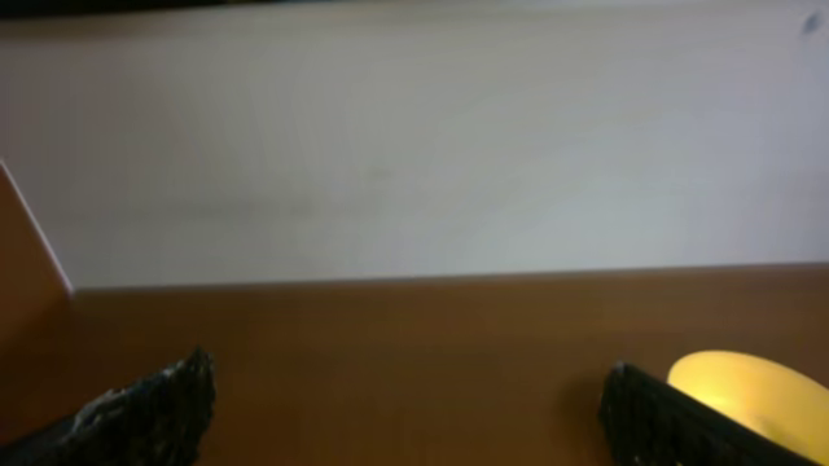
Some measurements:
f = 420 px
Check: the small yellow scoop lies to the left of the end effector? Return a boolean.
false
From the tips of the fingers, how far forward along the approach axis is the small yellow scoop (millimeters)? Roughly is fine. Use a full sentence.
Projected onto the approach axis, the distance from the fingertips to the small yellow scoop comes to 187 millimetres.
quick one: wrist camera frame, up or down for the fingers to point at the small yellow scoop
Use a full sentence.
In the wrist camera frame, the gripper points at the small yellow scoop by going down.
